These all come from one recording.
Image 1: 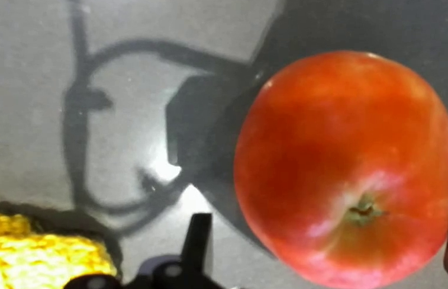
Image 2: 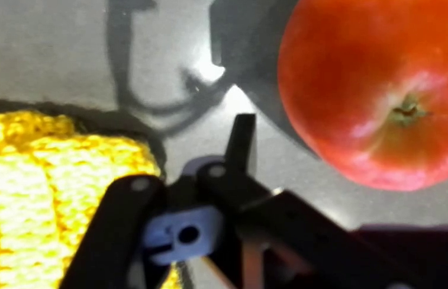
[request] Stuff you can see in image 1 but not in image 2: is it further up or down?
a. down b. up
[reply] b. up
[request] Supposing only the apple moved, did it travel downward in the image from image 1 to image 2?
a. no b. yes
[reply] a. no
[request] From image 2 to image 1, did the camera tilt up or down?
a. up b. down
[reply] a. up
